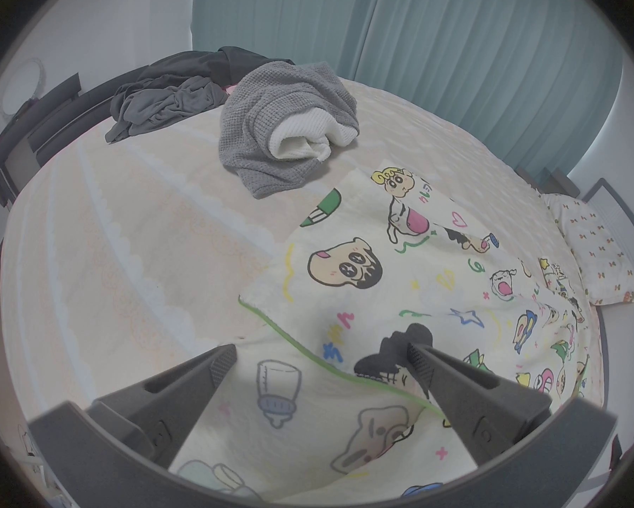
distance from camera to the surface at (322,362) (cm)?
roughly 7.8 cm
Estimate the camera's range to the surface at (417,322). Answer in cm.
roughly 10.1 cm
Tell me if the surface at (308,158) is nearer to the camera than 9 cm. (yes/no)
no
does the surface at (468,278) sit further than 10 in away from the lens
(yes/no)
no
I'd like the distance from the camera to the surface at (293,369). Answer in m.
roughly 0.078 m
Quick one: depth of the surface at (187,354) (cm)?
roughly 8.0 cm
